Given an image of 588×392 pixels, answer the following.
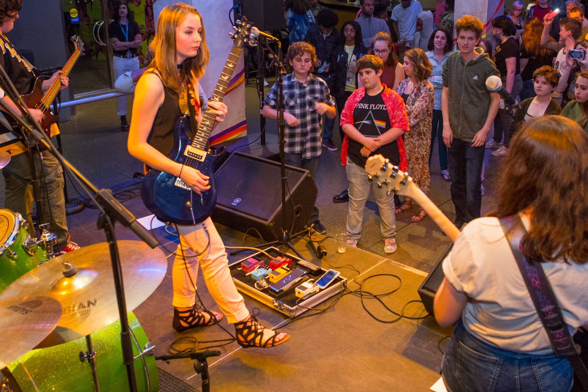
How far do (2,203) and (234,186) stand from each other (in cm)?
224

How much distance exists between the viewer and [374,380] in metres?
3.20

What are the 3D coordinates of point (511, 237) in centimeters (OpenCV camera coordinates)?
(61, 12, 168)

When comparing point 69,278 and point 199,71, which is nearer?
point 69,278

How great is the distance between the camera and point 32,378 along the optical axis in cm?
244

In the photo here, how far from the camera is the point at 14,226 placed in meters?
2.99

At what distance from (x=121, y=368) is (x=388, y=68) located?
368 cm

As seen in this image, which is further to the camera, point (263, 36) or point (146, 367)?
point (263, 36)

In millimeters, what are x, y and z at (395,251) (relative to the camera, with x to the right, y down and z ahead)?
(762, 410, 4587)

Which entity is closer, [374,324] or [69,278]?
[69,278]

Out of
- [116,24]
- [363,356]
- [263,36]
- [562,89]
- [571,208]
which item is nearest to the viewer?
[571,208]

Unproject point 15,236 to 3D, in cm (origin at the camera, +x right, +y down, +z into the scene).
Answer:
(-124, 17, 294)

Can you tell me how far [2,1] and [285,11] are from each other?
537 cm

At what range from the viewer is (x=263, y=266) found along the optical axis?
4.16 m

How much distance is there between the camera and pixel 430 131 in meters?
5.09

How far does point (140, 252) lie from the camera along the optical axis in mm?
2434

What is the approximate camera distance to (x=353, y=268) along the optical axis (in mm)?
4317

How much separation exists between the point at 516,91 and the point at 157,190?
213 inches

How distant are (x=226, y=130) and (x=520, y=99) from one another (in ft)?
11.8

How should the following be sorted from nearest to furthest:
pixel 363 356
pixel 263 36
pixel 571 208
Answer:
pixel 571 208
pixel 363 356
pixel 263 36

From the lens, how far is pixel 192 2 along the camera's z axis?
19.4ft

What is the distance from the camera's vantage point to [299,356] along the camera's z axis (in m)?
3.41

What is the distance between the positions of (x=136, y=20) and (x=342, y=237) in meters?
6.63
